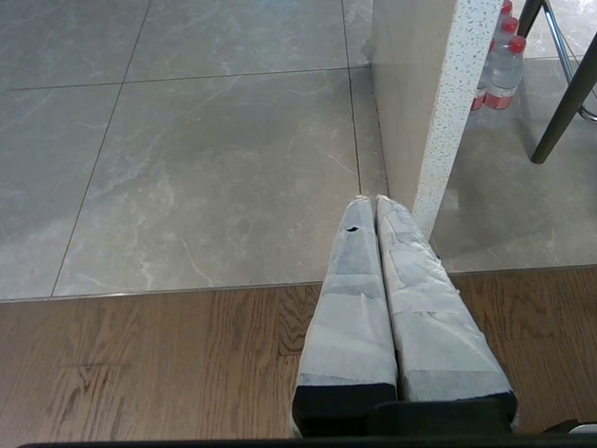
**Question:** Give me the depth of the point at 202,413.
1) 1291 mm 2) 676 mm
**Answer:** 2

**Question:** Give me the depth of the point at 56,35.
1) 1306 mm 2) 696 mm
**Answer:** 1

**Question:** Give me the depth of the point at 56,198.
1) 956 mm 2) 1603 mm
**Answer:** 1

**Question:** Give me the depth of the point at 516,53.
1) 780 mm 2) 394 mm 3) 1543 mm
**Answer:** 1

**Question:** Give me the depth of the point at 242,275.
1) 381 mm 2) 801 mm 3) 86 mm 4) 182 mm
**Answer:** 2

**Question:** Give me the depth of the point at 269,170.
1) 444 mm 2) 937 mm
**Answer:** 2

